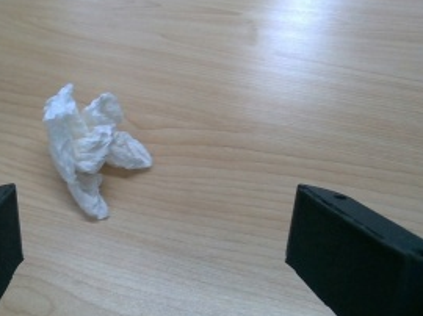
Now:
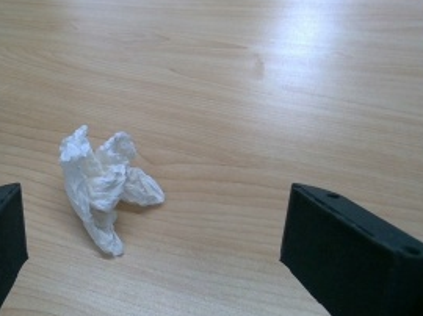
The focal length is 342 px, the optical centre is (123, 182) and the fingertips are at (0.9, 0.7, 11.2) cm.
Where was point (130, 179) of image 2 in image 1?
[116, 142]
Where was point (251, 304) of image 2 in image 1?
[238, 266]
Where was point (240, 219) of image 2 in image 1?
[229, 183]
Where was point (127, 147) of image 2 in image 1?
[113, 110]
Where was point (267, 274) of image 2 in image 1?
[255, 236]
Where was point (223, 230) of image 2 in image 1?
[211, 194]
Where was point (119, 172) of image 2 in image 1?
[105, 133]
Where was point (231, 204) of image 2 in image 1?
[219, 168]
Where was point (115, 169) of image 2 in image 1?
[100, 130]
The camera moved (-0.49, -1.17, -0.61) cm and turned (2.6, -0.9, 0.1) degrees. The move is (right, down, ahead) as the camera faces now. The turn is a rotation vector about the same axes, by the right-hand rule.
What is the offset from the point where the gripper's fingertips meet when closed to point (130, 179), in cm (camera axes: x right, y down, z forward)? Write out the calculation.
In image 1: (116, 142)
Lens distortion: small
Without the rotation = (116, 142) rotated by (-2.6, 0.9, -0.1) degrees = (121, 158)
Parallax in y = 158 - 179 = -21 px
Pixels from centre = 158 - 182 = -24 px
Depth = (focal length * move down - pixels from centre * move ahead) / parallax = (342 * (-1.17) - (-24) * (-0.61)) / (-21) = (-400.14 - 14.64) / (-21) = -414.78 / (-21) = 19.8 cm
Right of the camera = (x - centre x) * depth / focal length = (130 - 123) * 19.8 / 342 = 0.4 cm
Down from the camera = (y - centre y) * depth / focal length = (179 - 182) * 19.8 / 342 = -0.2 cm
From the fingertips = (right, down, depth) - fingertips = (0.4, -0.2, 19.8) - (0.9, 0.7, 11.2) = (-0.5, -0.9, 8.6) cm
Would the fingertips close on that exact spot? no
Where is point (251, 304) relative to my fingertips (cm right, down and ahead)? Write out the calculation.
In image 1: (238, 266)
Lens distortion: small
Without the rotation = (238, 266) rotated by (-2.6, 0.9, -0.1) degrees = (246, 283)
Parallax in y = 283 - 304 = -21 px
Pixels from centre = 283 - 182 = 101 px
Depth = (focal length * move down - pixels from centre * move ahead) / parallax = (342 * (-1.17) - 101 * (-0.61)) / (-21) = (-400.14 - (-61.61)) / (-21) = -338.53 / (-21) = 16.1 cm
Right of the camera = (x - centre x) * depth / focal length = (251 - 123) * 16.1 / 342 = 6.0 cm
Down from the camera = (y - centre y) * depth / focal length = (304 - 182) * 16.1 / 342 = 5.7 cm
From the fingertips = (right, down, depth) - fingertips = (6.0, 5.7, 16.1) - (0.9, 0.7, 11.2) = (5.1, 5.0, 4.9) cm
Would the fingertips close on that exact spot? no
